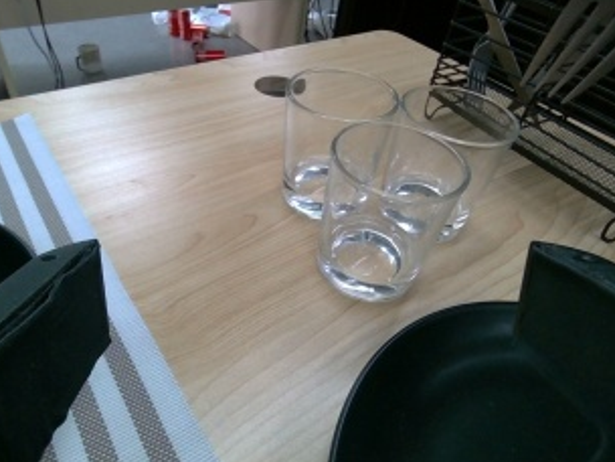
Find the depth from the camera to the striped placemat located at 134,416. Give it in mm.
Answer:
201
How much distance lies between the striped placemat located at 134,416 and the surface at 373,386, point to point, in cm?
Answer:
11.2
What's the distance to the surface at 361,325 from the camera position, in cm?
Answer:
25.8
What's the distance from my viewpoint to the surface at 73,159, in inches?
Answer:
13.1
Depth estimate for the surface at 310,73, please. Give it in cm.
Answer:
30.0
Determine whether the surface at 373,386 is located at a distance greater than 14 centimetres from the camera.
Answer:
yep
